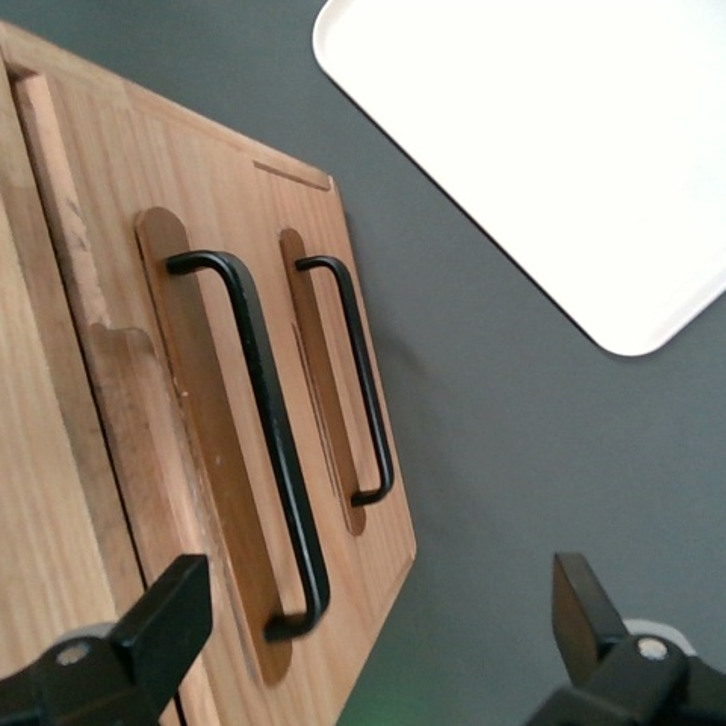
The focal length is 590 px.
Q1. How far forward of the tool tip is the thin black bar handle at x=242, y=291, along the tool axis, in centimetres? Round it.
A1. 9 centimetres.

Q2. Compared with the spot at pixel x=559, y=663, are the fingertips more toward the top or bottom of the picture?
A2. Top.

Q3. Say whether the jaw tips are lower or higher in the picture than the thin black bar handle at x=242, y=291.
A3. Lower.

